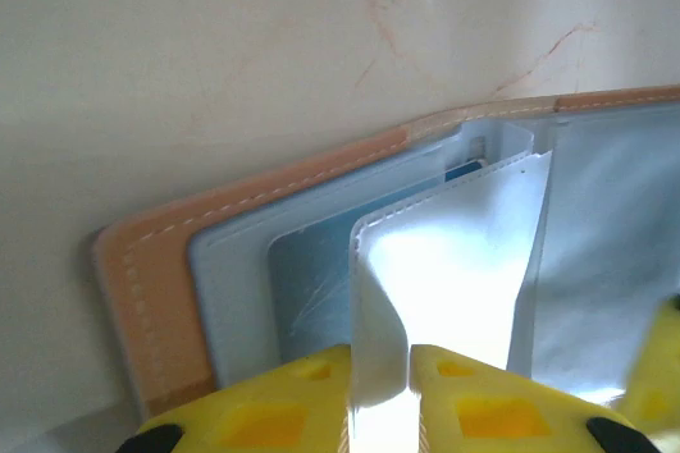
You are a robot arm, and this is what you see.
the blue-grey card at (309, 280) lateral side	Left
